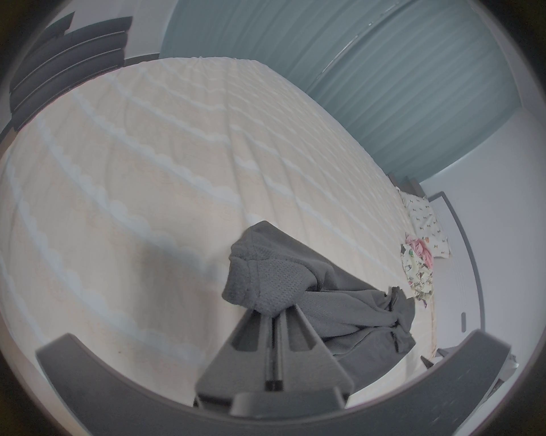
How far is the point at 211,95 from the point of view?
23.5 cm

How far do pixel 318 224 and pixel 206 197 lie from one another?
175 millimetres

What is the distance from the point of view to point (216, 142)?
0.622 feet

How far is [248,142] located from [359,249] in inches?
11.93

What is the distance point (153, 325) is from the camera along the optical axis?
0.262ft

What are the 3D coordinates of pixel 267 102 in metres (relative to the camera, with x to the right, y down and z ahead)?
(-0.015, -0.339, 0.365)

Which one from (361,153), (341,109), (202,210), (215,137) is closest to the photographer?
(202,210)

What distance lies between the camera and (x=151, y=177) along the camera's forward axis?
0.13 meters

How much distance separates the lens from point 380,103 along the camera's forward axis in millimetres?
909

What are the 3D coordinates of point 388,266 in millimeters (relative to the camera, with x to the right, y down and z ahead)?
(338, 143, 352)

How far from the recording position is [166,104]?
0.17m

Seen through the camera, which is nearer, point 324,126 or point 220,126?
point 220,126

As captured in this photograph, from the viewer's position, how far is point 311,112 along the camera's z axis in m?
0.58

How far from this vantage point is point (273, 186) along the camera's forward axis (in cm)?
21.7

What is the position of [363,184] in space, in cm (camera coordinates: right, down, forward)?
(34.2, -12.5, 49.7)

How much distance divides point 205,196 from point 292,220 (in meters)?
0.12

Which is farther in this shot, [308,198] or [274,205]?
[308,198]

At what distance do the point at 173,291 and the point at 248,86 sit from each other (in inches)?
21.38

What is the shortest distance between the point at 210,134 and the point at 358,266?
0.35m

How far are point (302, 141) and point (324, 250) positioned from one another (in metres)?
0.28

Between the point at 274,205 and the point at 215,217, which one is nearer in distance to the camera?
the point at 215,217

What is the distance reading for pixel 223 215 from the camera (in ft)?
0.50

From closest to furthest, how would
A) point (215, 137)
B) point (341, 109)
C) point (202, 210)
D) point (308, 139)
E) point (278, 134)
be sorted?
point (202, 210)
point (215, 137)
point (278, 134)
point (308, 139)
point (341, 109)
